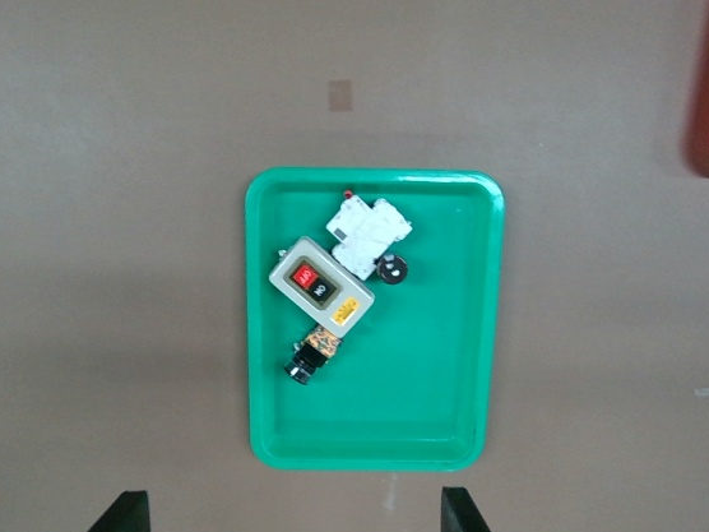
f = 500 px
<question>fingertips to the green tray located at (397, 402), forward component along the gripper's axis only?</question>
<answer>~408mm</answer>
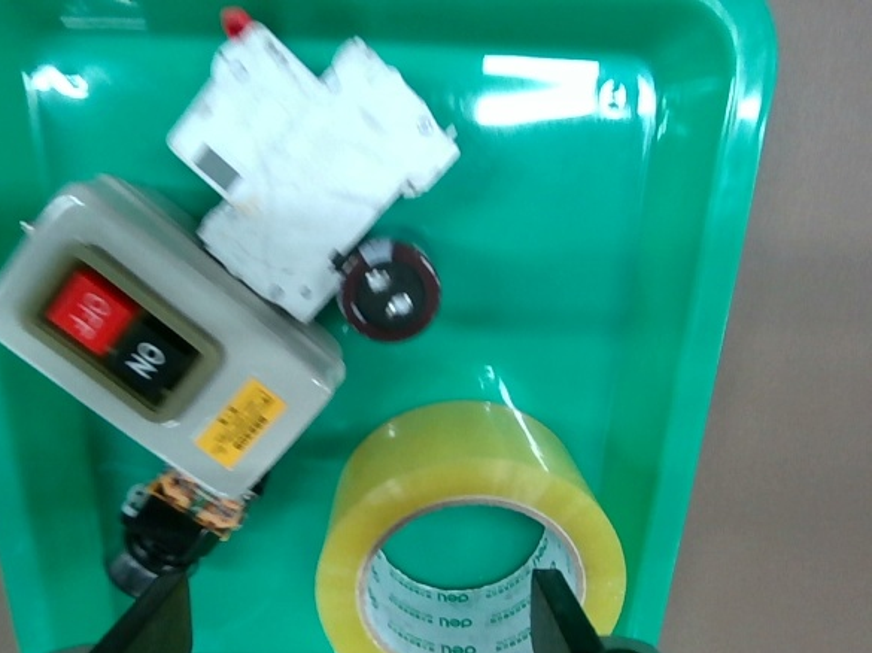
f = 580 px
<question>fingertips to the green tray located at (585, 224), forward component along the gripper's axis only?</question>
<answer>~58mm</answer>
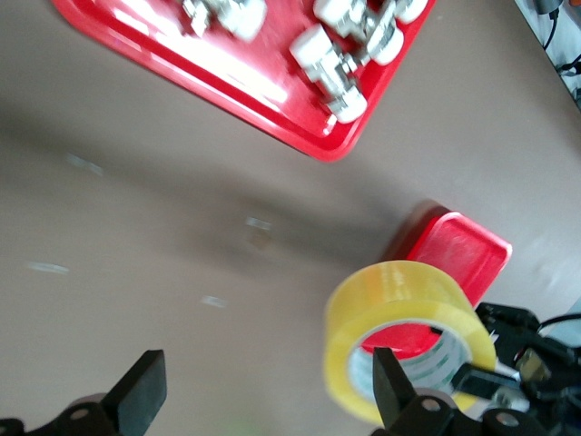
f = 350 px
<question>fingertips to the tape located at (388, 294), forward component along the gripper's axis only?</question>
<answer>~76mm</answer>
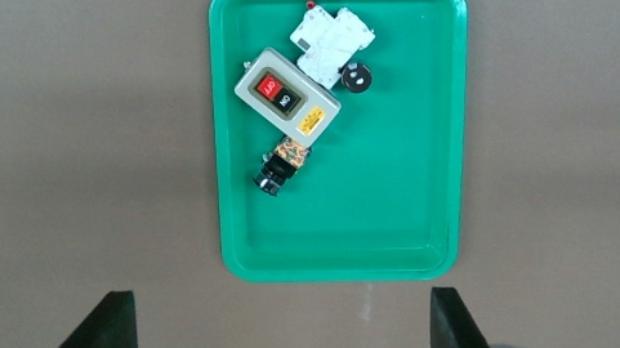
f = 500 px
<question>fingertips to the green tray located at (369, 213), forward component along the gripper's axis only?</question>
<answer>~408mm</answer>
